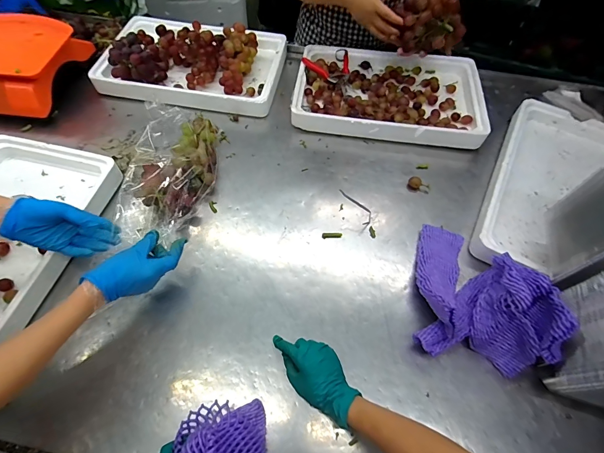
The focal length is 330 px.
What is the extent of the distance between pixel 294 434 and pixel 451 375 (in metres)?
0.275

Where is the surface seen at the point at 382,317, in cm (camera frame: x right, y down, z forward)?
(14.6, 16.5, 60.0)

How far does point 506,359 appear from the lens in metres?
0.560

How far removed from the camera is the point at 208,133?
758 millimetres

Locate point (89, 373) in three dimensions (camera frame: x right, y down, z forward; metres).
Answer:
(-0.352, 0.243, 0.537)

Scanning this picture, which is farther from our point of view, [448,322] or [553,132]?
[553,132]

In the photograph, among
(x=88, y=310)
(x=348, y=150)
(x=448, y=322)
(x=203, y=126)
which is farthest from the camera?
(x=348, y=150)

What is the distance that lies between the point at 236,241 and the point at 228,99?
16.11 inches

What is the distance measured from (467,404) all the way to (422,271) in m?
0.223

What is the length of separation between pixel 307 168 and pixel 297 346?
16.69 inches

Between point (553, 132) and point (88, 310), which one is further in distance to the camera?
point (553, 132)

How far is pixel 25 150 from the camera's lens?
2.442 feet

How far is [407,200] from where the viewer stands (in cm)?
74.3

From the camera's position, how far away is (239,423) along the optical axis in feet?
1.541

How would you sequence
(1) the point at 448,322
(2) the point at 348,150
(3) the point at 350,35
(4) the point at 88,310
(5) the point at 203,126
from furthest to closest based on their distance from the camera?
1. (3) the point at 350,35
2. (2) the point at 348,150
3. (5) the point at 203,126
4. (1) the point at 448,322
5. (4) the point at 88,310

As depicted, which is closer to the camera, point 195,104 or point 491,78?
point 195,104

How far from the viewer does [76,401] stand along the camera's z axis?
0.517 m

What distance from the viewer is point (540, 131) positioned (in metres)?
0.888

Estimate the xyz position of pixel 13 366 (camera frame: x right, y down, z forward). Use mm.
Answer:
(-378, 184, 423)

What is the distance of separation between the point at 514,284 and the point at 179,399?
549mm

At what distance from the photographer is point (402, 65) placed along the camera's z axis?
1034mm

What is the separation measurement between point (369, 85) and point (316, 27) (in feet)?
0.916

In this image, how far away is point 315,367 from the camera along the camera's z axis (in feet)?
1.651
